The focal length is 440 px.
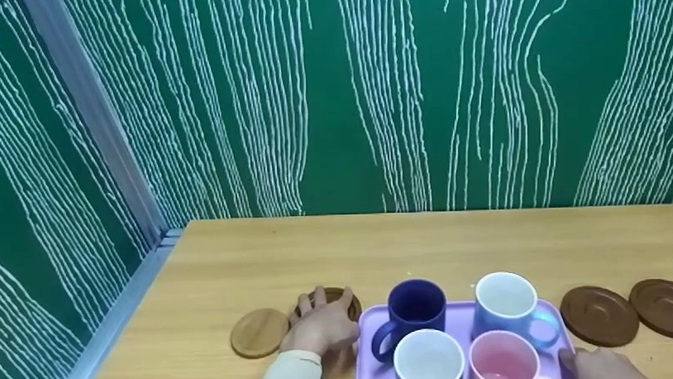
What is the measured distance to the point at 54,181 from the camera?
2.449 ft

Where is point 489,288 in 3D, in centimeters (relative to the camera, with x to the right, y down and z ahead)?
(20.8, 13.3, 56.5)

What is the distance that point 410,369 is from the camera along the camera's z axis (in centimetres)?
48.3

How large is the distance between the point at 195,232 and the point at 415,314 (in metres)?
0.540

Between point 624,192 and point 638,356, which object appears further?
point 624,192

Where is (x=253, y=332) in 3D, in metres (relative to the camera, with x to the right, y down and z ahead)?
(-0.128, 0.222, 0.683)

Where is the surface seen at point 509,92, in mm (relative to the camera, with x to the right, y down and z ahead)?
(294, -166, 726)

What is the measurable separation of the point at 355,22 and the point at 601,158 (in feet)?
1.708

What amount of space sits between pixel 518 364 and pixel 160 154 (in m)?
0.731

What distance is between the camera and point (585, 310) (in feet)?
2.025

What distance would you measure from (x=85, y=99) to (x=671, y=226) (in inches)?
42.66

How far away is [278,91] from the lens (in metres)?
0.779

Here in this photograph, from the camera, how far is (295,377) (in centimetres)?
48.2

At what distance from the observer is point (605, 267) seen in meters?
0.686

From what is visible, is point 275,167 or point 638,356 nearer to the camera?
point 638,356

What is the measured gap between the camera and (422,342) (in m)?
0.502

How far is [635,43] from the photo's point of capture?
26.06 inches

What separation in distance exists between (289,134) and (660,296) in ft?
2.224

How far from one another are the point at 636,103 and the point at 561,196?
0.215m

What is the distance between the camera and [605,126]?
0.748m
